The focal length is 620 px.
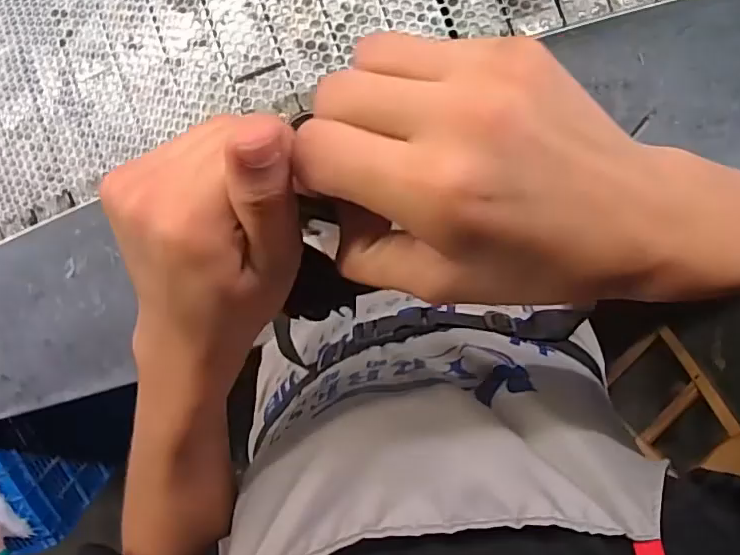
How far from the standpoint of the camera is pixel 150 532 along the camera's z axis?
1.081 feet

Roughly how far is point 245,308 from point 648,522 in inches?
6.89

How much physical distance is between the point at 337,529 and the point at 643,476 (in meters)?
0.129

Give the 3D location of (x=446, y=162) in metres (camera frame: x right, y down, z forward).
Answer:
(0.021, -0.032, 0.168)

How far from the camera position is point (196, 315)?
231 millimetres

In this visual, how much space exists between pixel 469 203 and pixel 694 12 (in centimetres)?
63.4

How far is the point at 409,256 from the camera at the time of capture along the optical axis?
212 millimetres

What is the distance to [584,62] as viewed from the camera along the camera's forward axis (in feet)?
2.105

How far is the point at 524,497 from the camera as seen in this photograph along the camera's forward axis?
218 millimetres

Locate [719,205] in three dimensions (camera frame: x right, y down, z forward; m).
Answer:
(0.133, -0.026, 0.206)

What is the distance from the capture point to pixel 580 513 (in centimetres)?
20.8

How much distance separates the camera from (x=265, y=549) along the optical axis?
0.787 feet

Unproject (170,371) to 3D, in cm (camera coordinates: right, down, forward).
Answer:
(-9.0, 4.3, 26.7)

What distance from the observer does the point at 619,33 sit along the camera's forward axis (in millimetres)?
625

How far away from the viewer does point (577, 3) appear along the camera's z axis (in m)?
0.650
